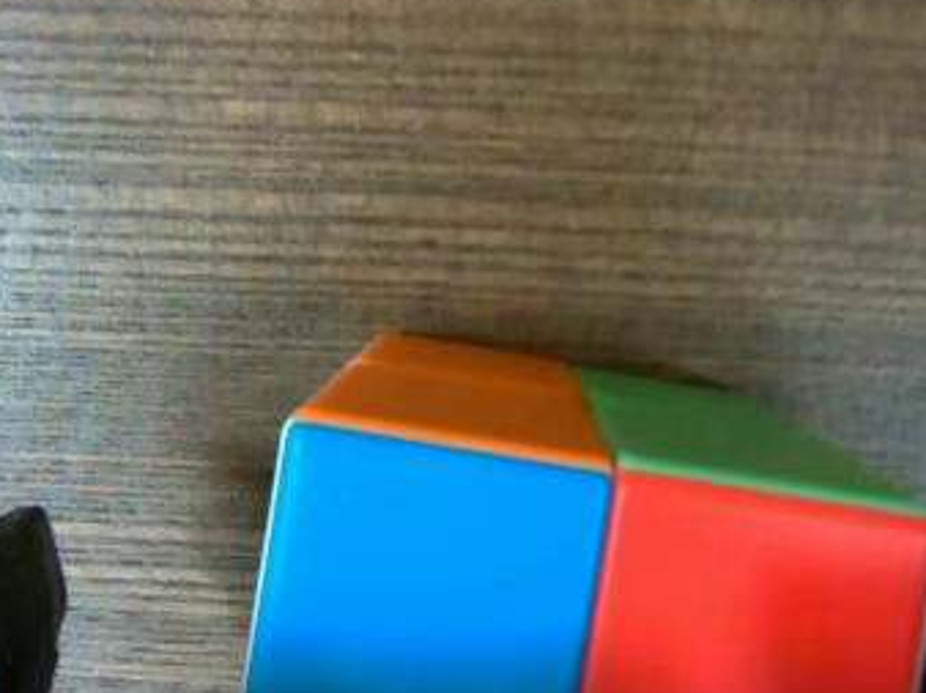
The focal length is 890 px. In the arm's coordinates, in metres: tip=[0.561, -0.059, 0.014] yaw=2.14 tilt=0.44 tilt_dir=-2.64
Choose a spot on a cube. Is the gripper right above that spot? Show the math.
Cube: at (442, 477)
Spot straight below the gripper: (483, 555)
Error right in the image ~ -0.004 m
Error up in the image ~ 0.016 m
Image right, in the arm's axes = (cos(yaw), sin(yaw)) = (cos(2.14), sin(2.14)) = (-0.539, 0.842)
Image up, in the arm's axes = (-sin(yaw), cos(yaw)) = (-0.842, -0.539)
Move = error right * image right + error up * image up = -0.004 * (-0.539, 0.842) + 0.016 * (-0.842, -0.539) = (-0.011, -0.012) m
Target = tip + move = (0.561, -0.059) + (-0.011, -0.012) = (0.550, -0.071) m
Distance to move = sqrt((-0.011)**2 + (-0.012)**2) = 0.016 m
Lined up (within 0.02 m)? 0.016 < 0.02, so yes
